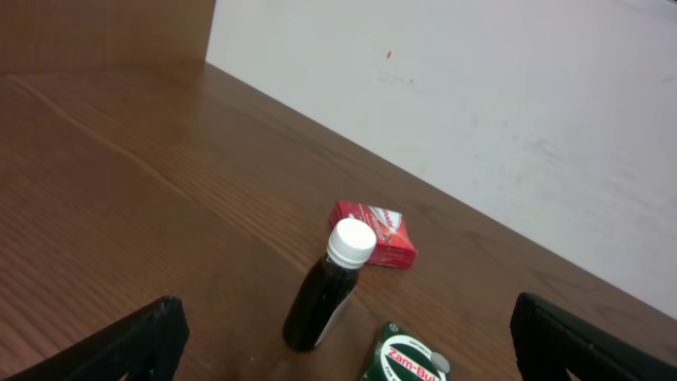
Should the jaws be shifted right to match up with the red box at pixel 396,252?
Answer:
Yes
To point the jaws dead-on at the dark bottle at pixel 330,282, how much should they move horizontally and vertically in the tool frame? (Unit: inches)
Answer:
You'd move 0.3 inches to the left and 3.3 inches down.
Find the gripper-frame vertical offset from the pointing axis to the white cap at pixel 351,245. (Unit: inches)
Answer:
For the arm to point straight at the white cap at pixel 351,245, its up/down shift in gripper coordinates is 2.1 inches down.
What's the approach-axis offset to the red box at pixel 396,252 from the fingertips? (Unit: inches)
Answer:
9.4 inches more.
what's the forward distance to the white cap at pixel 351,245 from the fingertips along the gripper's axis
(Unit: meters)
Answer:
The white cap at pixel 351,245: 0.109 meters.
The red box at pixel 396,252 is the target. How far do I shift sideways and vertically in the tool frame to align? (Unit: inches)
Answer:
In the gripper's own frame, pointing the fingers straight at the red box at pixel 396,252 calls for a shift of 2.4 inches to the right and 6.0 inches down.
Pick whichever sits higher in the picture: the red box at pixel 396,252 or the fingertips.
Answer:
In the picture, the red box at pixel 396,252 appears higher than the fingertips.
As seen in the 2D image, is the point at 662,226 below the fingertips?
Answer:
No.
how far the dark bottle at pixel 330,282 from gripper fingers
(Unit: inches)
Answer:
Distance is 5.4 inches.
